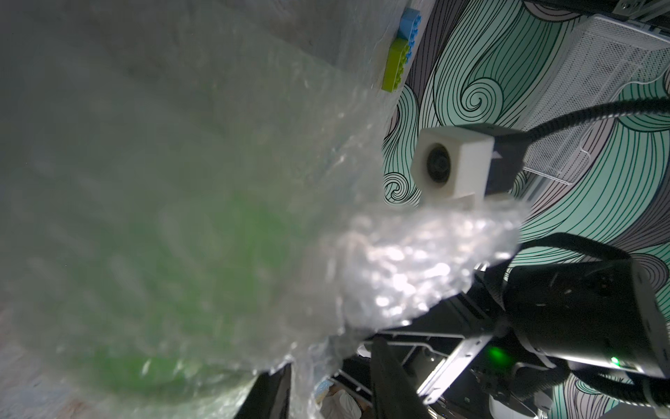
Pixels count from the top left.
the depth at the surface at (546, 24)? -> Approximately 49.8 cm.
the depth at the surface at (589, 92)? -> Approximately 50.7 cm.
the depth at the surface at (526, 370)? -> Approximately 18.8 cm.
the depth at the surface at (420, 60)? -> Approximately 60.9 cm.
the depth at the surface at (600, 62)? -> Approximately 47.8 cm.
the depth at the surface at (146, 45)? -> Approximately 7.2 cm.
